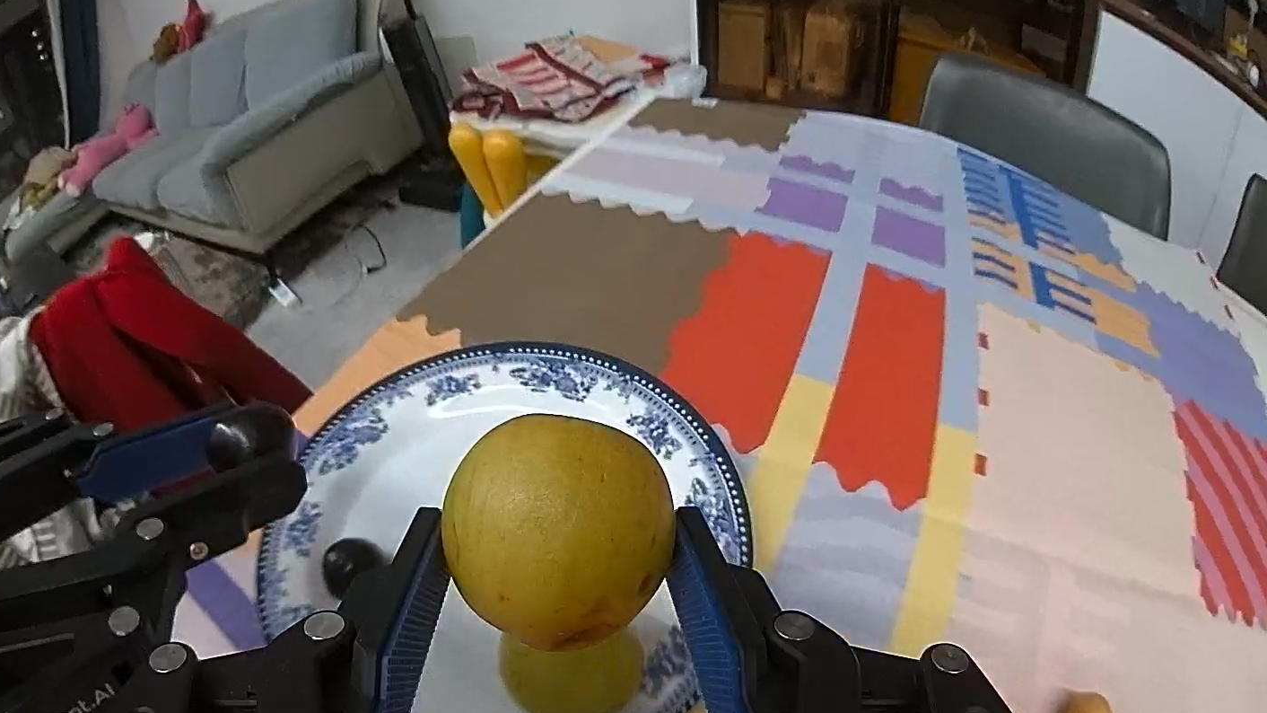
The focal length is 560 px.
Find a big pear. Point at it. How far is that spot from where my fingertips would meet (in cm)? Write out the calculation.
Where the fingertips would meet: pixel (563, 525), depth ≈ 12.9 cm
Big pear: pixel (558, 530), depth ≈ 9.7 cm
Forward = object depth - fingertip depth = 9.7 - 12.9 = -3.2 cm
Right of the fingertips ≈ -0.1 cm
Down from the fingertips ≈ -0.8 cm
Total distance = √(forward² + right² + down²) = √((-3.2)² + (-0.1)² + (-0.8)²) = 3.3 cm
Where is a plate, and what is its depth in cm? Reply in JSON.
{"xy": [693, 435], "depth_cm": 24.3}
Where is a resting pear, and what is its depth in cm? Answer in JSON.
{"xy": [567, 682], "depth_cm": 15.2}
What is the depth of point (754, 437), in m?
0.254
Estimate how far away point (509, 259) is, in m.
0.376
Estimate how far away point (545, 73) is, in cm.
128.3
